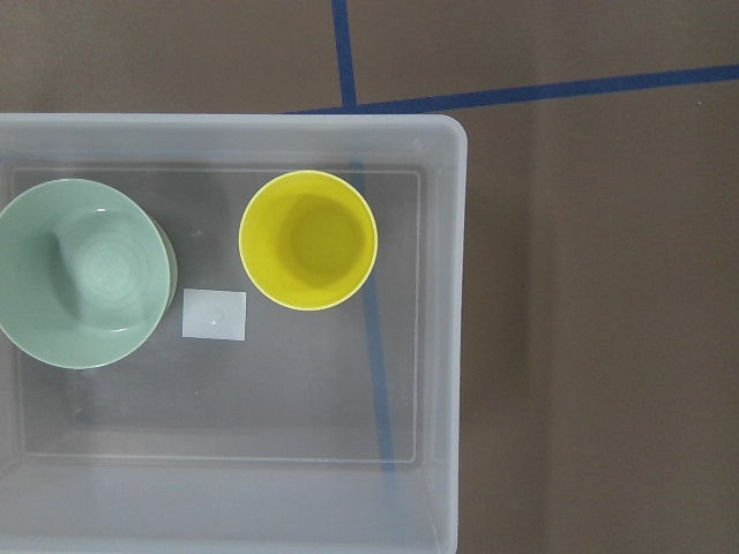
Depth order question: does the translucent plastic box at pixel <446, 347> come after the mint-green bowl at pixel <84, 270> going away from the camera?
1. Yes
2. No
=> 2
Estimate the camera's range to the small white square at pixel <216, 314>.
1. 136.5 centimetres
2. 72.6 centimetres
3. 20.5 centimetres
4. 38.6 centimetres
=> 4
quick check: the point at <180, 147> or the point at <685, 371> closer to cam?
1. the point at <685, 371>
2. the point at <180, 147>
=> 2
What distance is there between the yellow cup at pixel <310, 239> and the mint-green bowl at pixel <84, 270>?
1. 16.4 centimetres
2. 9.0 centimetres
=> 1
